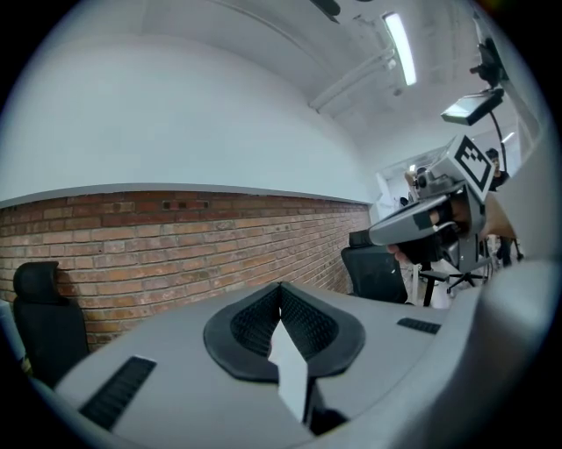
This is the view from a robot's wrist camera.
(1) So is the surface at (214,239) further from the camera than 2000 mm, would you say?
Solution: No
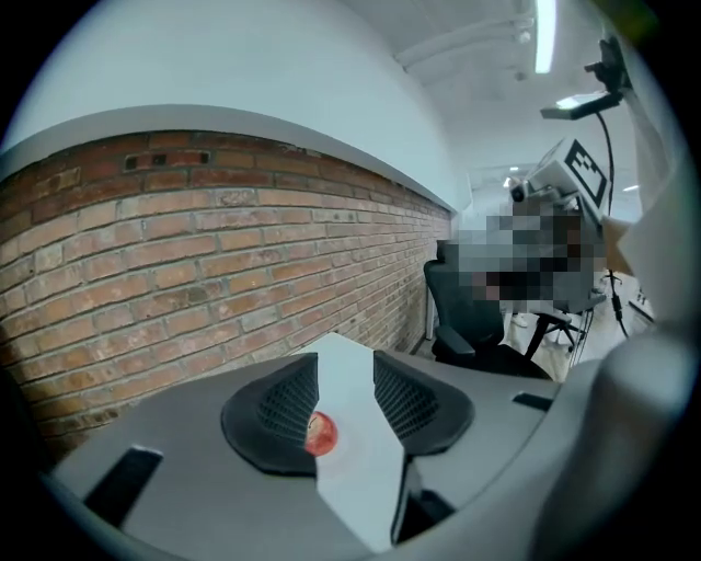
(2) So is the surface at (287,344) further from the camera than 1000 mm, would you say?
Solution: No
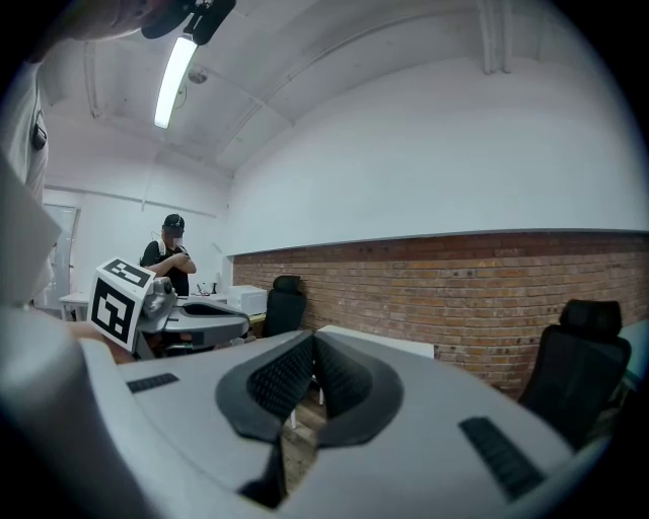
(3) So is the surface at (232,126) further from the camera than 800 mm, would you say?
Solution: Yes
